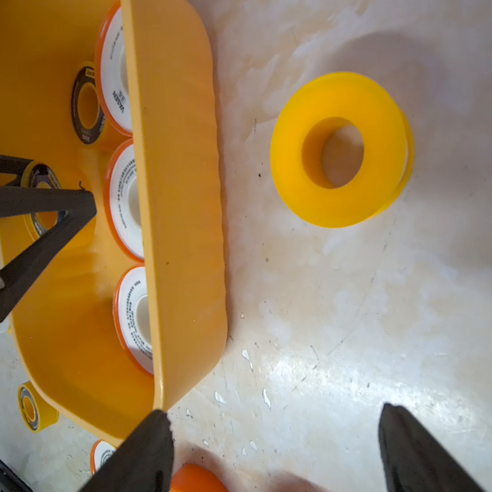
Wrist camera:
1. If the small yellow black-faced spool located at column 89, row 119 were pushed straight toward the plain yellow spool located at column 341, row 98, which way would it move from the camera's view, right or left?
right
2. Suppose a cable pulls the small yellow black-faced spool located at column 89, row 119 and the plain yellow spool located at column 341, row 98 toward the lens at the same speed. Does the plain yellow spool located at column 341, row 98 arrive first?
yes
3. Of the two sideways gaps around the plain yellow spool located at column 341, row 98, is the gap to the left border the larger one?
yes
4. If the small yellow black-faced spool located at column 89, row 119 were perfectly sharp in this shot, would any blur on the plain yellow spool located at column 341, row 98 come from it being behind the focus or in front of the focus?
in front of the focus
5. From the camera's view, which side of the gripper is the small yellow black-faced spool located at column 89, row 119 on, left or right?
left
